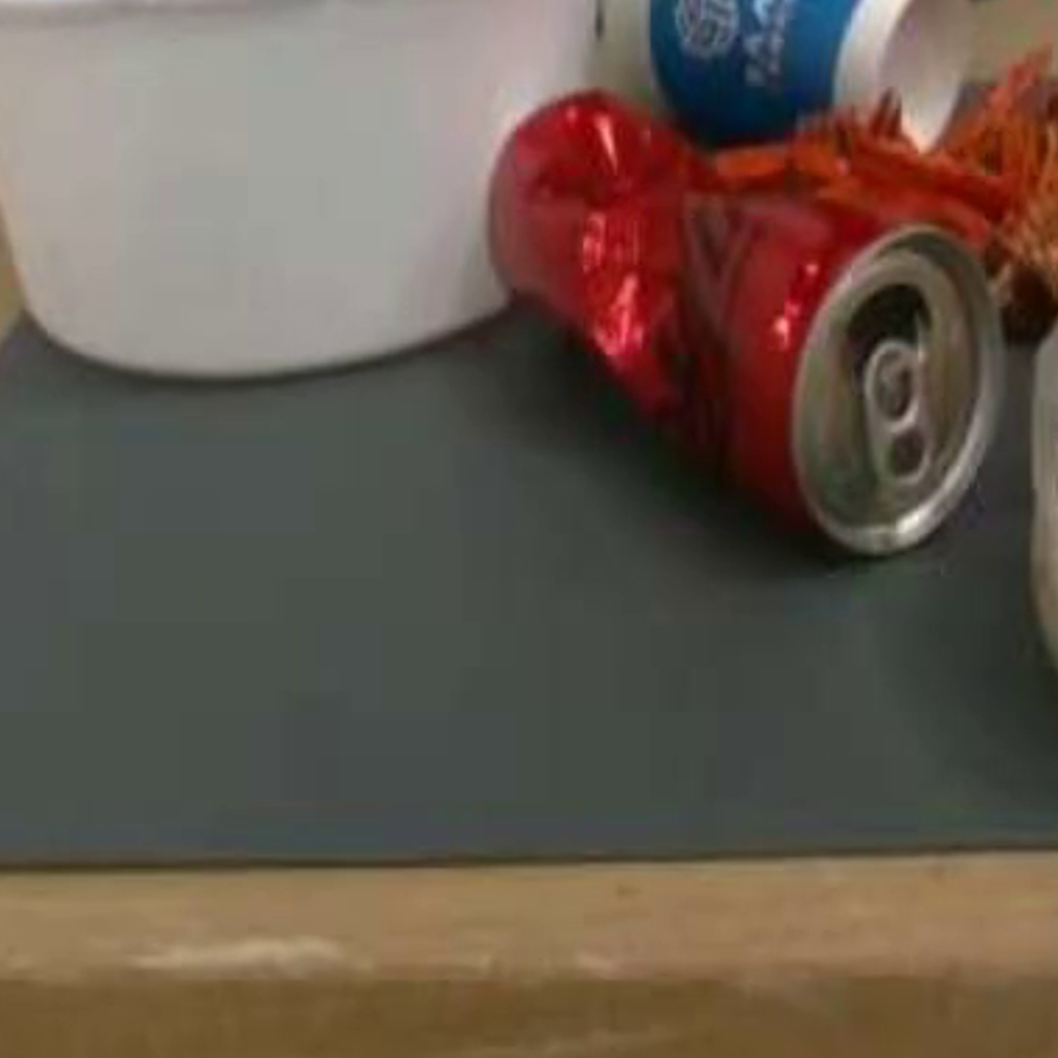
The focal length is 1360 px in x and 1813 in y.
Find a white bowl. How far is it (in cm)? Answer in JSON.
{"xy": [247, 79], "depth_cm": 34.7}
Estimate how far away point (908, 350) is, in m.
0.279
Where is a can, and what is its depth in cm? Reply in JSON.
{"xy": [816, 344], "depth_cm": 26.9}
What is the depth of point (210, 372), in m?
0.389
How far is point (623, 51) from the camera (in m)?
0.533
